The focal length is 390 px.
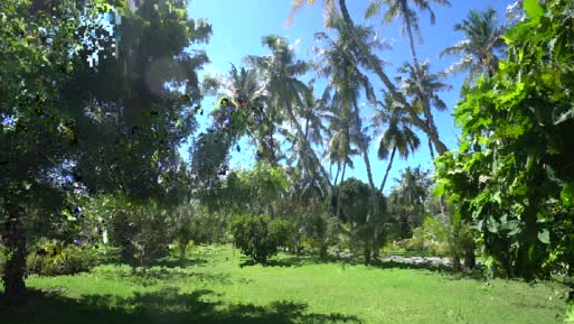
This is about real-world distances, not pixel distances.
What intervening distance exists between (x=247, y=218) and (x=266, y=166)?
1608cm

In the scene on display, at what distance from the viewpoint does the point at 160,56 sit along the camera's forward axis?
9990 millimetres

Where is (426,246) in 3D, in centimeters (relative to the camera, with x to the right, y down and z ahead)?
(938, 563, 2636)

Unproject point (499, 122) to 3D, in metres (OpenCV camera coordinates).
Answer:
(1.20, -0.22, 2.23)

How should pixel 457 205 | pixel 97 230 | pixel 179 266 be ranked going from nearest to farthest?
pixel 457 205 → pixel 97 230 → pixel 179 266

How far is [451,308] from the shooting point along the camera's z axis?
36.6ft

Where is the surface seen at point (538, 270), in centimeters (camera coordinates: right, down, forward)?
(152, 65, 237)

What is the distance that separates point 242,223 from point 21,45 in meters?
21.2

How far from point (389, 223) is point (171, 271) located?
1463 cm

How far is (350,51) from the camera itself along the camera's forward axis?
29.4m

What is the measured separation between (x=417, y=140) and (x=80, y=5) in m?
33.8

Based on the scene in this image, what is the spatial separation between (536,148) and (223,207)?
1122 cm

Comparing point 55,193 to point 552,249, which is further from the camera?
point 55,193

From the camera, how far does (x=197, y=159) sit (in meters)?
9.75

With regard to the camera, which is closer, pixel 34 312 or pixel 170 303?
pixel 34 312

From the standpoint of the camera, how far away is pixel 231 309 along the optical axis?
1067cm

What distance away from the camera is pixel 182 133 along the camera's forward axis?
883cm

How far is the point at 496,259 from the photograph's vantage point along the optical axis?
250 centimetres

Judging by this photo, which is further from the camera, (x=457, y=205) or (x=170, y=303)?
(x=170, y=303)

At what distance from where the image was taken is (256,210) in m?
41.1

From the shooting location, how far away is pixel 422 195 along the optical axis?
65121 millimetres

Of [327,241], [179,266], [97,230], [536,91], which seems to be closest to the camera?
[536,91]

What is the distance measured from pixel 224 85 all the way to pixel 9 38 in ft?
94.9
